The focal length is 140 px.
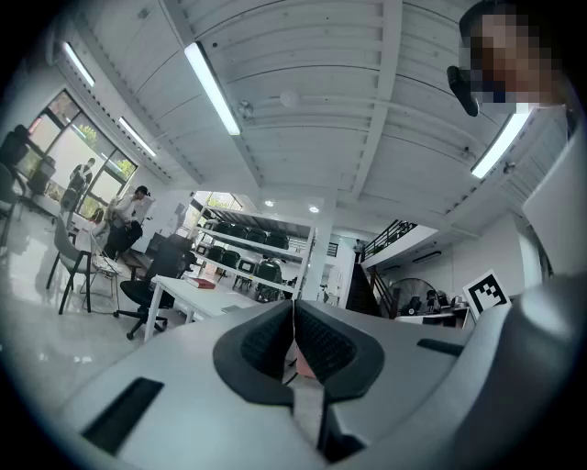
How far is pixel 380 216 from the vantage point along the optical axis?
8.271 feet

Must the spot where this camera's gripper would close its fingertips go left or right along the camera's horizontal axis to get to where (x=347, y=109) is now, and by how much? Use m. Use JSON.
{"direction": "right", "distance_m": 0.624}

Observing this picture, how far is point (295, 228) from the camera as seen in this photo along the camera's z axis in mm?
2208

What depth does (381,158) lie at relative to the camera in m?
1.764

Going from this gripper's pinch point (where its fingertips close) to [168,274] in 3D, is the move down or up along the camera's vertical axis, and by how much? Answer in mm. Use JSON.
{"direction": "down", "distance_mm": 478}

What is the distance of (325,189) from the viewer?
2.755 metres

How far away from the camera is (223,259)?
2.087m

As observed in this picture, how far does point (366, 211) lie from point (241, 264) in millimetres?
2486

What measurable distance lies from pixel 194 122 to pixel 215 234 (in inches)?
83.04

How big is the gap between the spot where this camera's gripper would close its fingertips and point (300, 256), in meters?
1.701

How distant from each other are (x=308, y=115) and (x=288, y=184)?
158.8cm

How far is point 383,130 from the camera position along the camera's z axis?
1372 millimetres

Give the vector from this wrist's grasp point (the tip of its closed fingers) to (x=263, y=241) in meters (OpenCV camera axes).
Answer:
(-0.484, 0.093, 1.995)

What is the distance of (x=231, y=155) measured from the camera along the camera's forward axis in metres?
2.503

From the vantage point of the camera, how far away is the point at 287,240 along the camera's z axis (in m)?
2.116

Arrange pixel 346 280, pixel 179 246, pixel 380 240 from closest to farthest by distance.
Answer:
pixel 179 246 < pixel 346 280 < pixel 380 240

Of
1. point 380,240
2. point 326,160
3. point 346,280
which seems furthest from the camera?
point 380,240

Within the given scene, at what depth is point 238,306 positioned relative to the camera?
1.121 m

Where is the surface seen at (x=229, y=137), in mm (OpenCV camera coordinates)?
(-1039, -1527, 1854)

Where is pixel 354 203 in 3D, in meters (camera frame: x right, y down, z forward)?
(1.173, -0.570, 2.571)

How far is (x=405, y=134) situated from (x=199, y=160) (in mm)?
4079

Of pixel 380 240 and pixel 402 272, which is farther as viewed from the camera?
pixel 380 240

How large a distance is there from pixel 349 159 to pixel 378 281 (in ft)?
17.517

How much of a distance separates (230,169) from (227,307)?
9.919 feet

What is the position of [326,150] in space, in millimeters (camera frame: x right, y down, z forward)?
(491, -1288, 1960)

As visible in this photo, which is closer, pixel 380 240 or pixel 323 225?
pixel 323 225

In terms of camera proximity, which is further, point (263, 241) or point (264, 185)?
point (264, 185)
